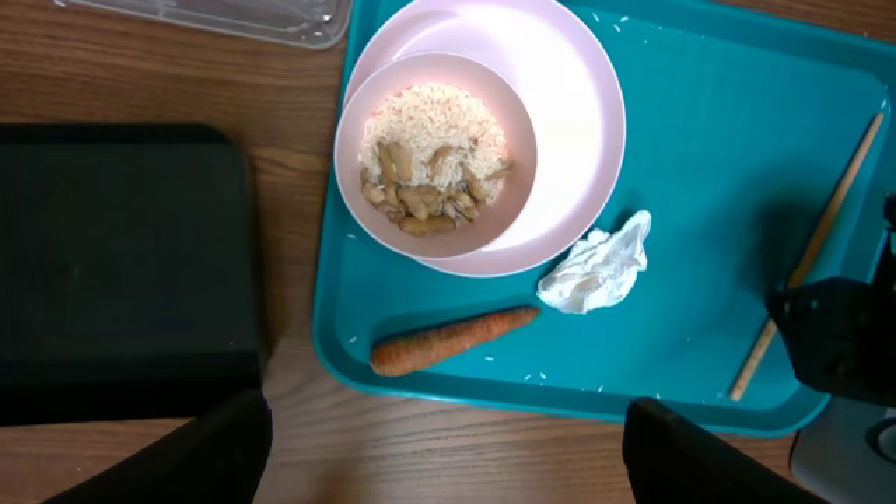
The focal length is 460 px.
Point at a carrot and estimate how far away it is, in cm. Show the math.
Position in the image: (406, 354)
Opposite edges: (371, 364), (530, 321)
Apparent size = √((530 − 371)² + (364 − 321)²) = 165 px
Physical size ≈ 11.9 cm
Depth = focal length × physical size / apparent size = 460 × 11.9 / 165 = 33.2 cm
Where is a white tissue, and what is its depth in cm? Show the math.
Position in the image: (590, 282)
Opposite edges: (562, 311), (650, 215)
Apparent size = √((650 − 562)² + (311 − 215)²) = 130 px
Physical size ≈ 9.1 cm
Depth = focal length × physical size / apparent size = 460 × 9.1 / 130 = 32.2 cm
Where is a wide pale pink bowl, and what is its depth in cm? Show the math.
Position in the image: (434, 67)
Opposite edges: (436, 53), (436, 258)
Apparent size = 258 − 53 = 205 px
Physical size ≈ 12.1 cm
Depth = focal length × physical size / apparent size = 460 × 12.1 / 205 = 27.2 cm
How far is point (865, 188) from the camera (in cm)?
34.6
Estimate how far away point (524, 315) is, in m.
0.33
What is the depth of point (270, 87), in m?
0.30
